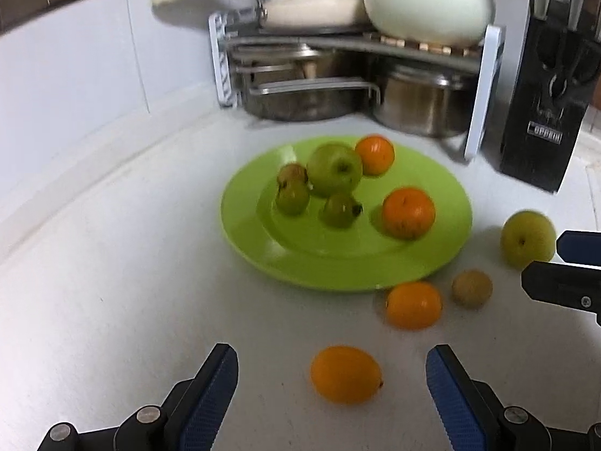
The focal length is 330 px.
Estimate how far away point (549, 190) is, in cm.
33.2
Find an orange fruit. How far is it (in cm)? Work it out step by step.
Pixel: (346, 375)
Opposite edges: (310, 374), (381, 374)
Apparent size = 381 − 310 = 71 px
Real size ≈ 3.8 cm
Distance = focal length × real size / apparent size = 330 × 3.8 / 71 = 17.7 cm
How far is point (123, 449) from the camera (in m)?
0.057
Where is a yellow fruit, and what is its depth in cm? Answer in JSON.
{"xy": [472, 287], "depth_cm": 21.3}
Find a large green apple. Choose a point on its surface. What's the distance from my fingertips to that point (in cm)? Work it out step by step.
Where the fingertips would meet: pixel (331, 349), depth ≈ 13.1 cm
Large green apple: pixel (334, 168), depth ≈ 27.7 cm
Ahead = object depth − fingertip depth = 27.7 − 13.1 = 14.6 cm
Right of the fingertips ≈ 0.2 cm
Down from the fingertips ≈ -11.5 cm
Total distance = √(ahead² + right² + down²) = √(14.6² + 0.2² + (-11.5)²) = 18.6 cm
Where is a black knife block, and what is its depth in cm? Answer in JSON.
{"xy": [562, 63], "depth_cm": 22.6}
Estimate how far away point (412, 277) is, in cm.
22.0
